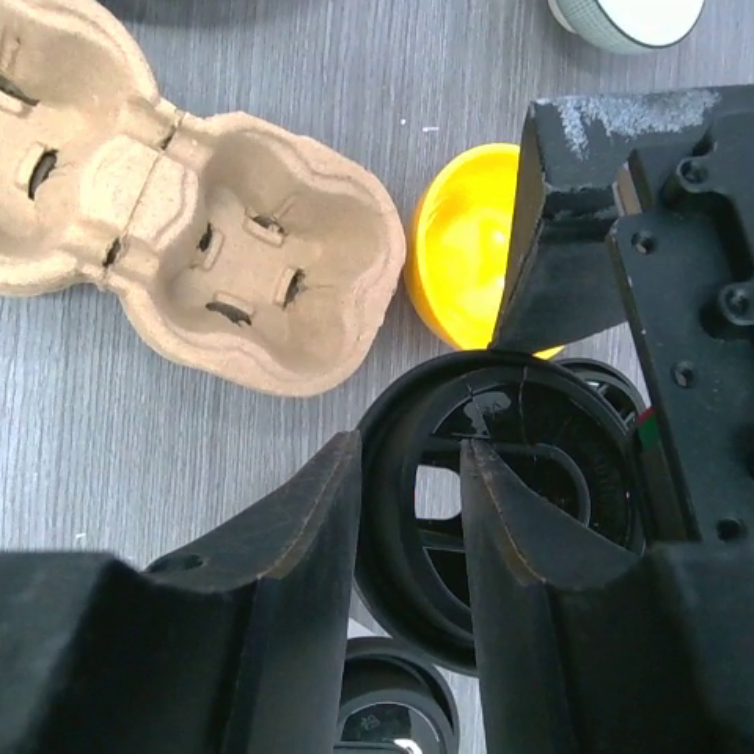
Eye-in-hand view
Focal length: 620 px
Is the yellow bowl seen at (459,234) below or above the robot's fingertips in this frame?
above
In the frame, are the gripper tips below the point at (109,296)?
yes
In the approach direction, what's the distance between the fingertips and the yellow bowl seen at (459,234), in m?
approximately 0.189 m
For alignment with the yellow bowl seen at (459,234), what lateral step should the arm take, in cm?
right 2.4 cm
